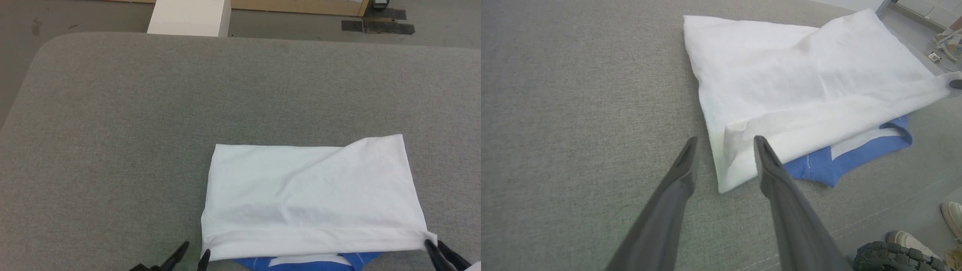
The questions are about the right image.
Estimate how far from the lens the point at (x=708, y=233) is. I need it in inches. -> 5.2 in.
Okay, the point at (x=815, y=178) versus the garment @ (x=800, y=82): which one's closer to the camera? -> The point at (x=815, y=178).
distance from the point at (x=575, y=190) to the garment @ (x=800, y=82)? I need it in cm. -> 22.3 cm.
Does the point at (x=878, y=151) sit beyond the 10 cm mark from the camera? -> Yes.
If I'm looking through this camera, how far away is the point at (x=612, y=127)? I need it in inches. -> 5.9 in.
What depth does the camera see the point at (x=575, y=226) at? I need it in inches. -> 4.5 in.
